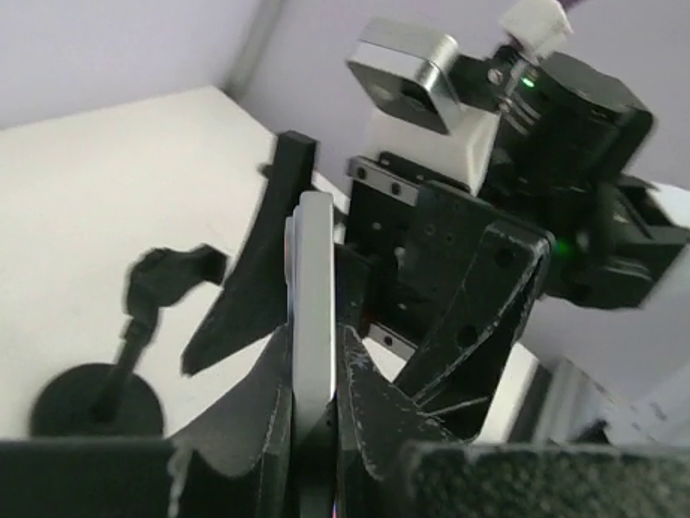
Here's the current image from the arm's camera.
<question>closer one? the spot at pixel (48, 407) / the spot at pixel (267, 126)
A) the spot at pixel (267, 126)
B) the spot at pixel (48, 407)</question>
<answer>B</answer>
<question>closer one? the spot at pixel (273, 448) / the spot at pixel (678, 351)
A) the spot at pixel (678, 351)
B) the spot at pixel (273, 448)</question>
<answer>B</answer>
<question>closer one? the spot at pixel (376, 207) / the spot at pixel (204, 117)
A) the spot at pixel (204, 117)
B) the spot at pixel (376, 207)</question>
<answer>B</answer>
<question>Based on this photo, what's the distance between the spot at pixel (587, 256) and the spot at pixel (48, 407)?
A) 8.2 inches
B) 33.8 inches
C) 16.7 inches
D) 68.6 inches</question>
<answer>C</answer>
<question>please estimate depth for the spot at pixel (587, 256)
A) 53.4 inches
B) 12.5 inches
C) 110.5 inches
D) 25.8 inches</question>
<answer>B</answer>
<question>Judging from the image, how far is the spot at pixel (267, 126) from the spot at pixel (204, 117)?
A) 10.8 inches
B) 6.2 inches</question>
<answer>B</answer>
